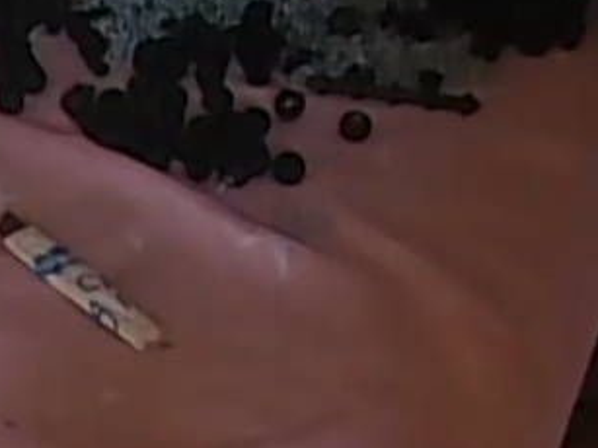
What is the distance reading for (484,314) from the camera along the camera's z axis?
63.2 cm

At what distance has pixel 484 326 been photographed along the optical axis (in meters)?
0.625

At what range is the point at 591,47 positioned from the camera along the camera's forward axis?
2.751ft

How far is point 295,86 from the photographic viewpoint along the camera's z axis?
29.39 inches

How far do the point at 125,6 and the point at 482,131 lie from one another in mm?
220

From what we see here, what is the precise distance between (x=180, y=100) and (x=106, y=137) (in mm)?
62

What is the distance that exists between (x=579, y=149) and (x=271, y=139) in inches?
7.09

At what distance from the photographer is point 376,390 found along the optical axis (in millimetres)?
567

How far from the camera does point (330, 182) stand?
0.680 meters

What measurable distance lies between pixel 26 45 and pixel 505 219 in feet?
0.940

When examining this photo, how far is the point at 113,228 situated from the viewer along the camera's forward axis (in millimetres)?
627

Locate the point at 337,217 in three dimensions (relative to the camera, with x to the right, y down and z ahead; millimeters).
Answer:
(18, -3, 650)

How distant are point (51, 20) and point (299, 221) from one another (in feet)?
0.718

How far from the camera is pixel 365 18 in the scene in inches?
31.10

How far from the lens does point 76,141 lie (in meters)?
0.670

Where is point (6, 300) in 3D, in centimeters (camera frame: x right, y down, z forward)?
(-13.4, 3.5, 57.4)

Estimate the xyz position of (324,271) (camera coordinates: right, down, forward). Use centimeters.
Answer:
(1.1, 2.3, 62.3)
